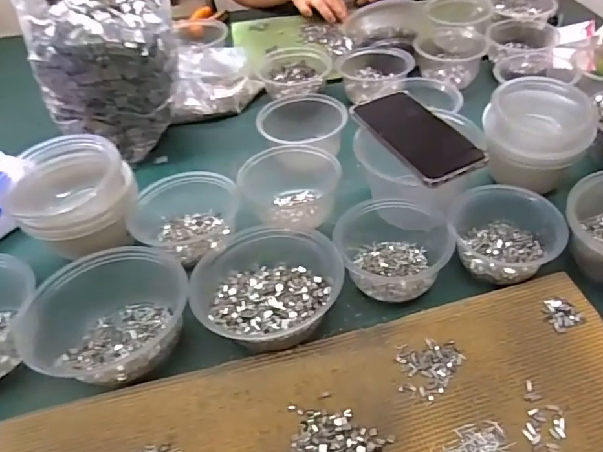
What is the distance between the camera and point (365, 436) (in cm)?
36.4

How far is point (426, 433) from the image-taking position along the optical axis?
360 millimetres

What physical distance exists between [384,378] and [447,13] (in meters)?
0.73

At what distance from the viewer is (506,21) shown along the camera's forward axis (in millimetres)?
744

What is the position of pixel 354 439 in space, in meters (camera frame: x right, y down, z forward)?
(0.042, 0.166, 0.359)

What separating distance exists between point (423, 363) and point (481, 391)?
0.176 feet

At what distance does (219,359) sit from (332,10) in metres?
0.70

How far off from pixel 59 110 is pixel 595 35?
0.80 meters

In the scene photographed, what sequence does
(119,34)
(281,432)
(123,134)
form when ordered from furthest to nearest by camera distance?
1. (123,134)
2. (119,34)
3. (281,432)

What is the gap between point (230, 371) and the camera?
429 mm

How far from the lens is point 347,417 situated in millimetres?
379

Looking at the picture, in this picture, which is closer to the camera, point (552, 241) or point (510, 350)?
point (510, 350)

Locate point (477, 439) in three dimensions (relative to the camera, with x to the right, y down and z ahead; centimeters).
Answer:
(13.7, 16.6, 34.8)

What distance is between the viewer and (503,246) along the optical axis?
1.605 ft

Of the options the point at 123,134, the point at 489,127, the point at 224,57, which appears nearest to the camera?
the point at 489,127

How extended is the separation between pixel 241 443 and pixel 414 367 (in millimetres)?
154

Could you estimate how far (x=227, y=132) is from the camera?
73.4 centimetres

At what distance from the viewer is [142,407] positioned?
42.0cm

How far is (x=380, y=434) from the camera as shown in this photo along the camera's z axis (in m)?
0.36

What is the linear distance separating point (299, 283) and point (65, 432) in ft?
0.74

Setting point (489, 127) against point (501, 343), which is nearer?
point (501, 343)

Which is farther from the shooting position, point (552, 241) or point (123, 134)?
point (123, 134)

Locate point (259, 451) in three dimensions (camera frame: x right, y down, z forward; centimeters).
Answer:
(-3.1, 17.7, 37.2)
